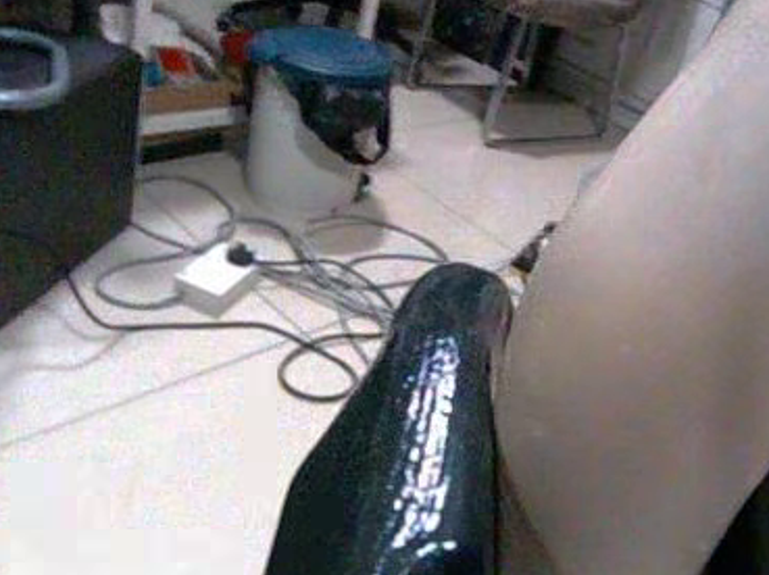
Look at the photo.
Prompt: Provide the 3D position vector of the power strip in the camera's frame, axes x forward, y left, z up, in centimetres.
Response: 114.9, 40.7, -8.4

